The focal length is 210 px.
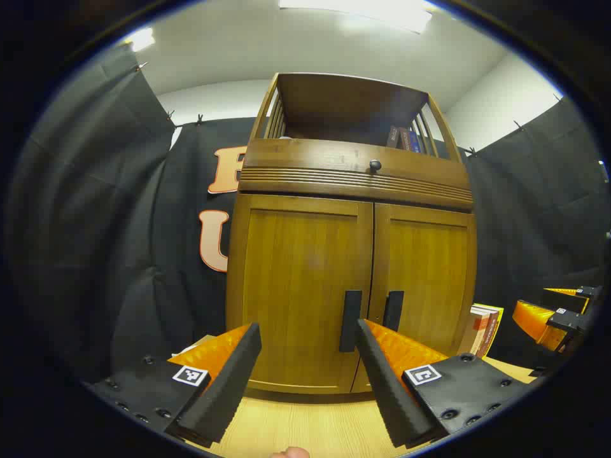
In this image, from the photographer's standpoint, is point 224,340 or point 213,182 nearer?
point 224,340

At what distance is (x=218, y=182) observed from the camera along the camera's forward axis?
94.7cm

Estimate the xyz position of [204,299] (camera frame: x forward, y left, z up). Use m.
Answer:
(0.882, 0.510, -0.404)

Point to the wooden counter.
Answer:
(309,426)

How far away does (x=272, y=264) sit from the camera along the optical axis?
38.1 cm

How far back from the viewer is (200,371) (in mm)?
64

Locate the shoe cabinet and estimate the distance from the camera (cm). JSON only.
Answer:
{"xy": [350, 255], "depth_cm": 38.4}

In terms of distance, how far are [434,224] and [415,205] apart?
0.209 feet

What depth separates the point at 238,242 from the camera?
385 mm

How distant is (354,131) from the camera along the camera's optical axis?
855mm

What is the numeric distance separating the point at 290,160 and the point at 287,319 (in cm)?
37.3

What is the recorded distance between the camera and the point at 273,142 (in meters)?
0.43

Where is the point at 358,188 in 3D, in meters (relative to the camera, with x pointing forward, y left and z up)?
(0.401, -0.109, 0.095)

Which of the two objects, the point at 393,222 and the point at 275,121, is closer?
the point at 393,222

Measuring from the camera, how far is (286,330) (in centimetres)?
36.3

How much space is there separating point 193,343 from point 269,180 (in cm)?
107.0

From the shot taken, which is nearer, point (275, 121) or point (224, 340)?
point (224, 340)

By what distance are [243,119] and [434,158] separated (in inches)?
43.04

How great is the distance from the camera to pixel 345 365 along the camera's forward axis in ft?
1.14
